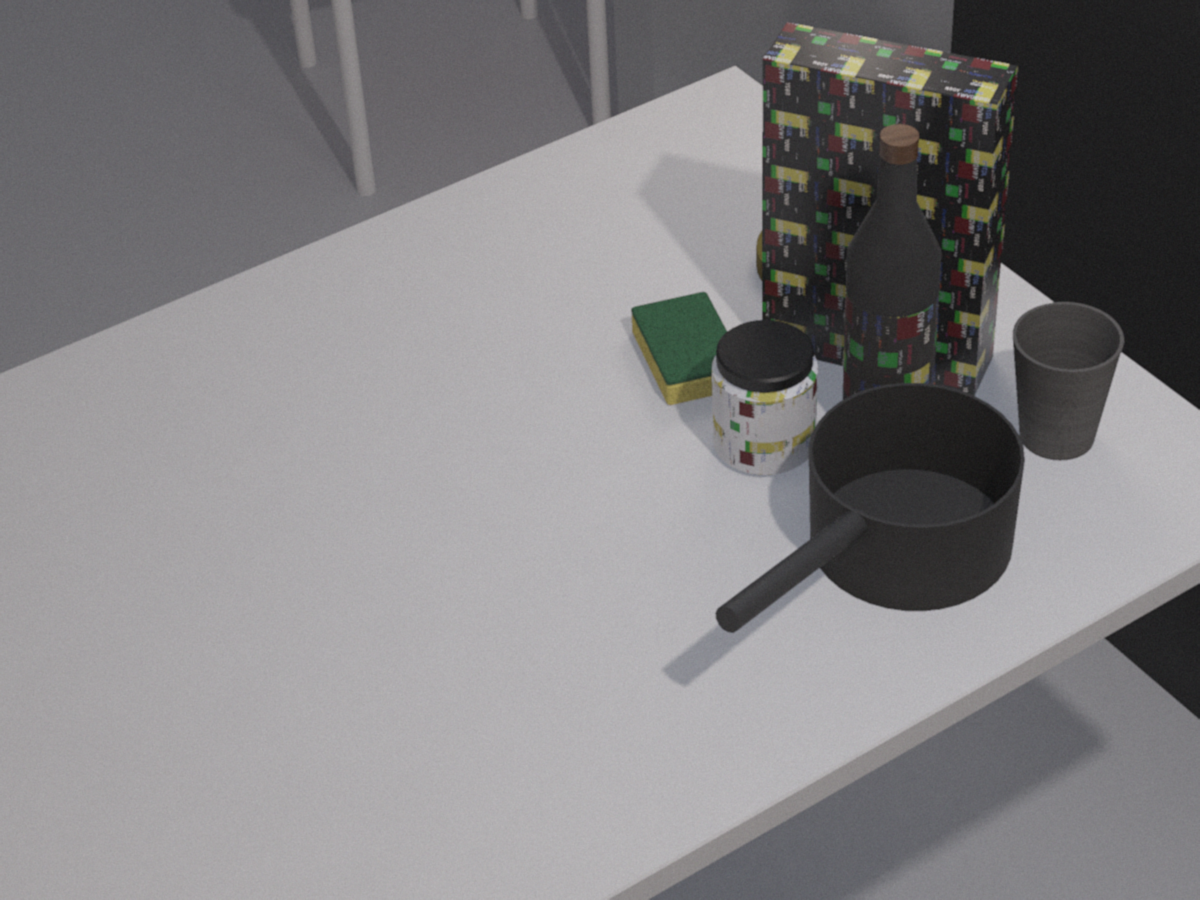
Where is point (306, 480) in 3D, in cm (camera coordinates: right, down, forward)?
(-25.0, 2.6, 206.0)

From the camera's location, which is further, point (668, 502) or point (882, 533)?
point (668, 502)

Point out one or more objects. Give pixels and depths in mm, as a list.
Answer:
- pot (905,480): 2021 mm
- bottle (892,278): 1926 mm

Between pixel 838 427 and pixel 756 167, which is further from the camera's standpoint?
pixel 756 167

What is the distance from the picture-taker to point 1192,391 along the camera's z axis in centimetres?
258.1

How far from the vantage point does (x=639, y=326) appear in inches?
84.58

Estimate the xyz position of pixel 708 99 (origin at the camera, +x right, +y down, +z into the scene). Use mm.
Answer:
(110, -356, 2459)

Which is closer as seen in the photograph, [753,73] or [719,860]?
[719,860]

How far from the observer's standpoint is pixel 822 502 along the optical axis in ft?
6.226

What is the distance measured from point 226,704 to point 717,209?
29.03 inches

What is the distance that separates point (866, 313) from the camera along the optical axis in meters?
1.959

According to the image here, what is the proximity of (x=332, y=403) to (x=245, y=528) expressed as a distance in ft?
0.548

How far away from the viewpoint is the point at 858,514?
1.863 meters

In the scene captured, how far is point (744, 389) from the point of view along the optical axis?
1.978 meters

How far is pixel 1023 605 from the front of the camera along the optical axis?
75.35 inches

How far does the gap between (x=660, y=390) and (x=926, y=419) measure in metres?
0.253

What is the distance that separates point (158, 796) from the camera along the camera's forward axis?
180.7cm

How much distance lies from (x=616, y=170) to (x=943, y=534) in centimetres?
66.7
